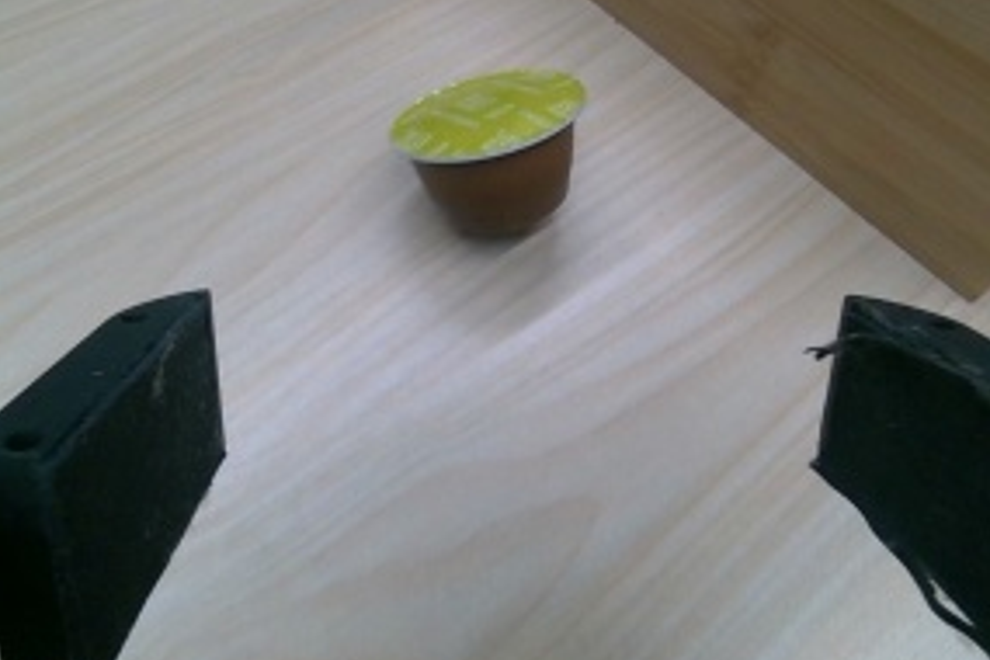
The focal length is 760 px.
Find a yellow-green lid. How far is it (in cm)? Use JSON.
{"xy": [495, 112], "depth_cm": 20.1}
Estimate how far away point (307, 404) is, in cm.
19.6
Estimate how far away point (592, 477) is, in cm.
18.2
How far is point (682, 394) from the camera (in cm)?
19.2
